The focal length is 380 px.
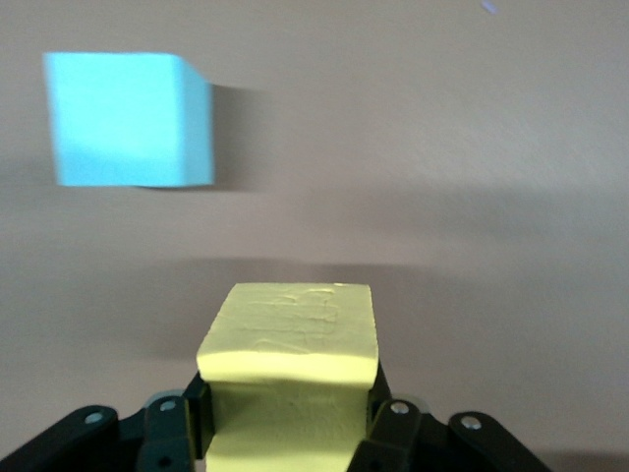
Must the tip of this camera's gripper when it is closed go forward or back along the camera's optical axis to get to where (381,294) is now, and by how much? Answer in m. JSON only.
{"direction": "forward", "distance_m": 0.096}

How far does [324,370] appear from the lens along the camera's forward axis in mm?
125

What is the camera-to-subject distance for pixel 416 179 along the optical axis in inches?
9.71

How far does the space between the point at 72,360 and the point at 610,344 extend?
15.02 inches

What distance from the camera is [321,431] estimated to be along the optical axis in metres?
0.13

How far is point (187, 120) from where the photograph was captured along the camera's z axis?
0.19 metres

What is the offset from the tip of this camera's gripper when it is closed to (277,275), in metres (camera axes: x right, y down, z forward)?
(-0.016, -0.038, 0.091)

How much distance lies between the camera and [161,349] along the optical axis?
0.857 feet

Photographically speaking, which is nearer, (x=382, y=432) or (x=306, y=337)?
(x=382, y=432)

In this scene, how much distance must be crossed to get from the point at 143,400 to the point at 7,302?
11.2cm

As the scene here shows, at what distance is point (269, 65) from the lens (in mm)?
231

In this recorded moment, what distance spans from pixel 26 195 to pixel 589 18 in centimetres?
36.9

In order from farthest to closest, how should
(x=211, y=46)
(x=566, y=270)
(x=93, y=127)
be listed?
1. (x=566, y=270)
2. (x=211, y=46)
3. (x=93, y=127)

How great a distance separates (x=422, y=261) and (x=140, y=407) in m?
0.22

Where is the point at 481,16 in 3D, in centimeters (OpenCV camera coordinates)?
(10.0, -13.7, 23.1)

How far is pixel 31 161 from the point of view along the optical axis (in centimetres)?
23.6

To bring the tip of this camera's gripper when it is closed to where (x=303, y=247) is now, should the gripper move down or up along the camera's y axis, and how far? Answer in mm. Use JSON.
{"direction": "up", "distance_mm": 58}

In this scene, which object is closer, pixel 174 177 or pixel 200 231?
pixel 174 177

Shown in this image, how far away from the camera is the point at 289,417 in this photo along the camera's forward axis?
130 mm

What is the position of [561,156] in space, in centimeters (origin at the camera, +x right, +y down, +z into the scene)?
(16.0, -5.5, 24.7)

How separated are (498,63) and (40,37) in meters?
0.28

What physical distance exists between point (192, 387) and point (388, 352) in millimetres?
169

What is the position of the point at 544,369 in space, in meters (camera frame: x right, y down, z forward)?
(0.165, 0.094, 0.274)

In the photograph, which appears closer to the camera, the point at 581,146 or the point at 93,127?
the point at 93,127

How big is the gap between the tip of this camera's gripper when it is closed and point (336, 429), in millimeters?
38

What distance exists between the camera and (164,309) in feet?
0.84

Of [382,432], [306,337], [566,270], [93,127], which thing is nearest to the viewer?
[382,432]
